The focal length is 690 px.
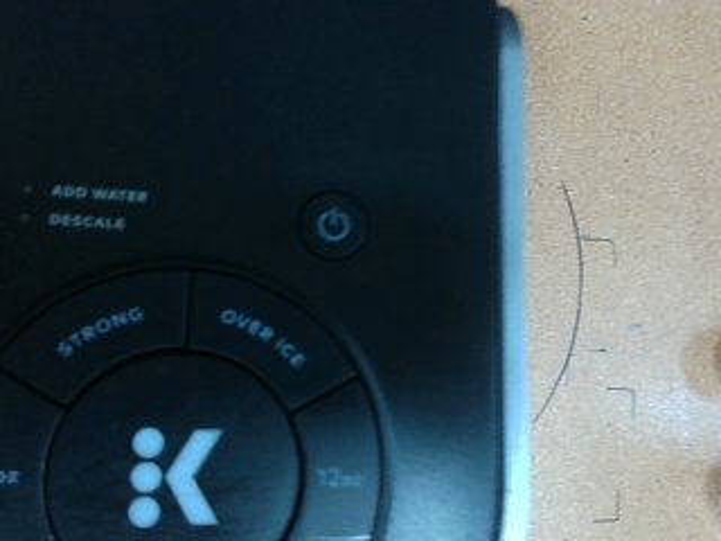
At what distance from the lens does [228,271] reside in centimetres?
11.5

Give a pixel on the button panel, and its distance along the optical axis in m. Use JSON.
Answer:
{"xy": [248, 294], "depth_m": 0.115}

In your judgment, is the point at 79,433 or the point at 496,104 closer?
the point at 79,433

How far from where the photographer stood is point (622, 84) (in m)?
0.477

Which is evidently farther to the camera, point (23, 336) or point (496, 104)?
point (496, 104)

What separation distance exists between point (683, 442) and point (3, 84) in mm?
453

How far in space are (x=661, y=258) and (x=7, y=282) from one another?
43.7 cm

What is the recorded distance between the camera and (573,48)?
473mm

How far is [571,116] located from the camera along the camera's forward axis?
0.468 m

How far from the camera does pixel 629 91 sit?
0.477m

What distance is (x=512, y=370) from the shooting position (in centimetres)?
12.3

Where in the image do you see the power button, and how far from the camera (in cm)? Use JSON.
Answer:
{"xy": [334, 226], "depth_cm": 12.0}

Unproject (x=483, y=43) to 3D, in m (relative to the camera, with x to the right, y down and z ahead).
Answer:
(0.021, -0.042, 0.130)

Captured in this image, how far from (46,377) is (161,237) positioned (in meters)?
0.028

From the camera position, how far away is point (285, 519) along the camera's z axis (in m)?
0.111

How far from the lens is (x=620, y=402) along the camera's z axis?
1.476 ft

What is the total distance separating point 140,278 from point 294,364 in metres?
0.028

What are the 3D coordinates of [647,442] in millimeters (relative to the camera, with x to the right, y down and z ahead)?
(178, 112, 450)
